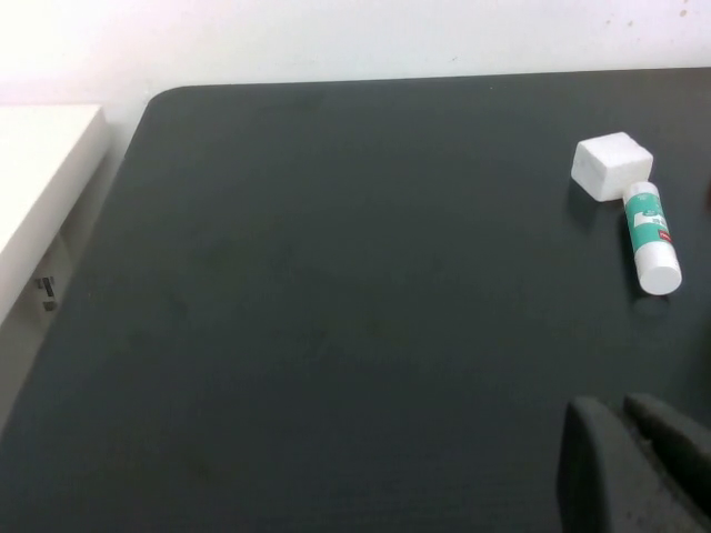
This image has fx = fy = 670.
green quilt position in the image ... Not in the image
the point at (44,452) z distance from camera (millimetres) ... 292
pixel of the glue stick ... (651,237)
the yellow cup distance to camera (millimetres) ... No yellow cup in view
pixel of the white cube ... (610,164)
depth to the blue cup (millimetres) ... No blue cup visible
